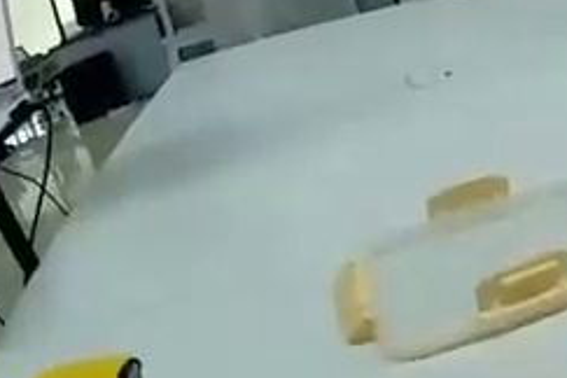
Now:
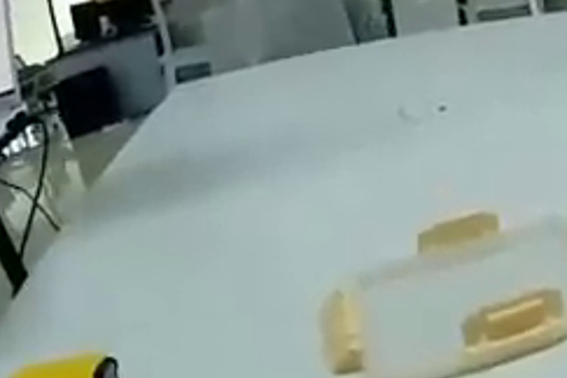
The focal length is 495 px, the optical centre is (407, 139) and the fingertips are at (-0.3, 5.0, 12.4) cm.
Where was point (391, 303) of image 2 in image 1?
[403, 272]
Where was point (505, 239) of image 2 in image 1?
[515, 202]
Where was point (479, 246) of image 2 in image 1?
[491, 208]
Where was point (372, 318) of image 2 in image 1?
[384, 287]
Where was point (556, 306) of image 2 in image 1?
out of view
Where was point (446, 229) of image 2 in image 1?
[456, 194]
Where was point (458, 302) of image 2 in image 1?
[471, 267]
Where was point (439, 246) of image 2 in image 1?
[450, 210]
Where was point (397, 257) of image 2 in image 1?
[407, 225]
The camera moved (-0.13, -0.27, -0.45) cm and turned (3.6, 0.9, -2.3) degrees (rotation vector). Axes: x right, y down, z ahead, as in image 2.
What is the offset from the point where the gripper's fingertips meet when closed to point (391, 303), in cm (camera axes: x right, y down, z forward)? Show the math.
Same point in image 1: (403, 272)
Lens distortion: small
Corrected for the turn = (403, 272) rotated by (-3.6, -0.9, 2.3) degrees = (389, 306)
Shift in y = 306 - 303 = 3 px, too small to triangulate
Estimated depth: about 31.9 cm
Right of the camera: about -1.1 cm
Down from the camera: about 11.0 cm
From the fingertips = (right, down, depth) - fingertips = (-1.1, 11.0, 31.9) - (-0.3, 5.0, 12.4) = (-0.8, 6.0, 19.5) cm
Would closing now pinch that exact spot? no
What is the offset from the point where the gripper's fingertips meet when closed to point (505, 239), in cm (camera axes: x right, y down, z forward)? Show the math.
Same point in image 1: (515, 202)
Lens distortion: small
Corrected for the turn = (515, 202) rotated by (-3.6, -0.9, 2.3) degrees = (505, 238)
Shift in y = 238 - 239 = -1 px, too small to triangulate
Estimated depth: about 35.7 cm
Right of the camera: about 7.2 cm
Down from the camera: about 7.4 cm
From the fingertips = (right, down, depth) - fingertips = (7.2, 7.4, 35.7) - (-0.3, 5.0, 12.4) = (7.5, 2.4, 23.3) cm
Would closing now pinch that exact spot? no
